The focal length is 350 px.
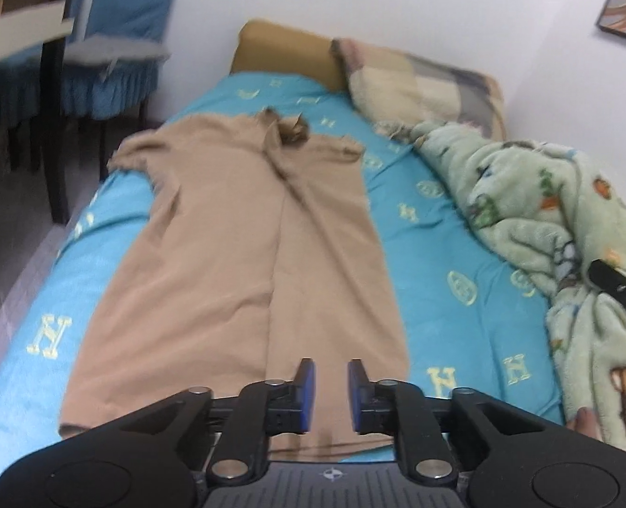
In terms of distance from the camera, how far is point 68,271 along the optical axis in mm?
308

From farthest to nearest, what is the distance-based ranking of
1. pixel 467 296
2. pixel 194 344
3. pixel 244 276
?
pixel 467 296
pixel 244 276
pixel 194 344

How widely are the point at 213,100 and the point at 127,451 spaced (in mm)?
834

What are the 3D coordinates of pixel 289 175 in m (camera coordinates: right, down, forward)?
(-0.036, -0.121, 0.527)

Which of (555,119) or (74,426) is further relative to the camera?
(555,119)

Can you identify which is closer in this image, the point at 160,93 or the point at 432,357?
the point at 432,357

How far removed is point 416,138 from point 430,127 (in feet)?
0.198

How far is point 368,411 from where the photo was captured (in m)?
0.092

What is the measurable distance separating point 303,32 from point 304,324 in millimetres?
1160

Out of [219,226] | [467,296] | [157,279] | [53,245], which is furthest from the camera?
[53,245]

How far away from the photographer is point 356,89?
3.239 feet

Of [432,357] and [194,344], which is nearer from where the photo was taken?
[194,344]

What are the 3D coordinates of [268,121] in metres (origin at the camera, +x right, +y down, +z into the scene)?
(-0.092, -0.271, 0.672)

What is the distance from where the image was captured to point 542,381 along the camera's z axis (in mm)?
407

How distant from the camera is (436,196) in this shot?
771 millimetres

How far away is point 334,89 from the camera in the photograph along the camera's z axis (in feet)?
3.616

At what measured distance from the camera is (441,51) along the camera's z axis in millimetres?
1136

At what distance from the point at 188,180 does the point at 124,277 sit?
20.2 centimetres

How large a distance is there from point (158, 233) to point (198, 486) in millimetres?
344

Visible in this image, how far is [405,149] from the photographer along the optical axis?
914 millimetres

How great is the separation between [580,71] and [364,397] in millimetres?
1401

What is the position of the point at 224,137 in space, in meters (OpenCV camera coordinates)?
(-0.159, -0.208, 0.581)

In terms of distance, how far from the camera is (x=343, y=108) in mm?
993
